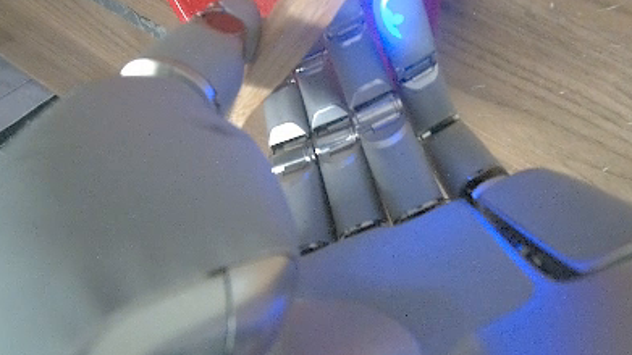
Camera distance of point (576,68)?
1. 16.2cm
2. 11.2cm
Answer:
1.
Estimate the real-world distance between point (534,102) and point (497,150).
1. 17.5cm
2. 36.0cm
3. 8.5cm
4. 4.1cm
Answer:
4.
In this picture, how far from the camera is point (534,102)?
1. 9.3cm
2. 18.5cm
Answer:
2.
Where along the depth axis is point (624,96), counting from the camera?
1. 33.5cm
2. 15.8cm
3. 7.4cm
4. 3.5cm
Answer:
2.
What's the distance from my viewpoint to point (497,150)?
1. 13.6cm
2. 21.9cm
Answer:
2.
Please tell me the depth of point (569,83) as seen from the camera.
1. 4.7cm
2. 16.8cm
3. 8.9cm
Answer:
2.
